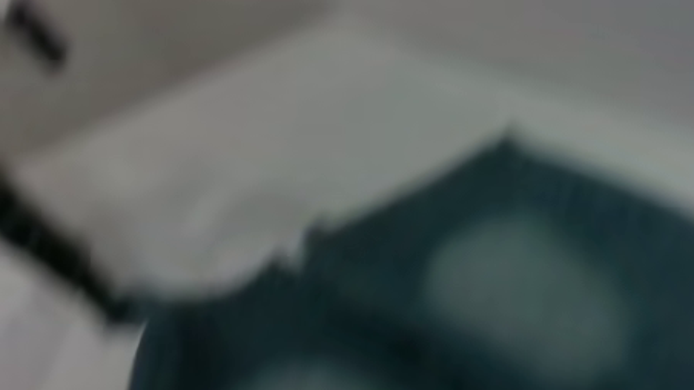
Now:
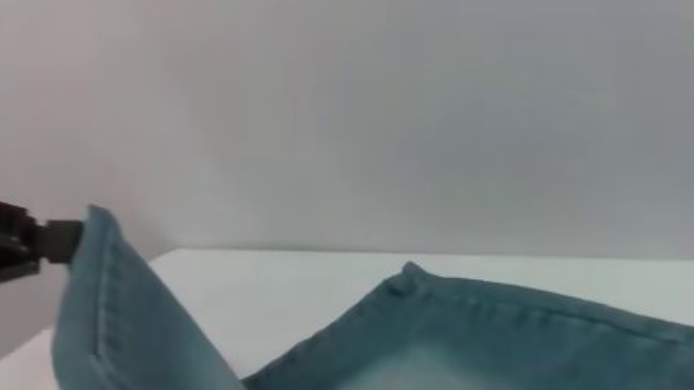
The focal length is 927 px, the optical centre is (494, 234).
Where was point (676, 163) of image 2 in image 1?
out of view
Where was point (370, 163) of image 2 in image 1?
out of view
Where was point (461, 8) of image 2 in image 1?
out of view
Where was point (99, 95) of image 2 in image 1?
out of view
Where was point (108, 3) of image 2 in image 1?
out of view
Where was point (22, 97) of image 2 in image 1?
out of view
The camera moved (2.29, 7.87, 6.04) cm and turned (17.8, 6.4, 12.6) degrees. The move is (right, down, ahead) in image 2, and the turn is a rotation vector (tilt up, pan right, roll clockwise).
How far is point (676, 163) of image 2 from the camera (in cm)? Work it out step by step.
In image 1: out of view, so can't triangulate
Estimated depth ≈ 49.8 cm
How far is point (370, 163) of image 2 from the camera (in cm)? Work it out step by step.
In image 1: out of view, so can't triangulate
Estimated depth ≈ 65.7 cm
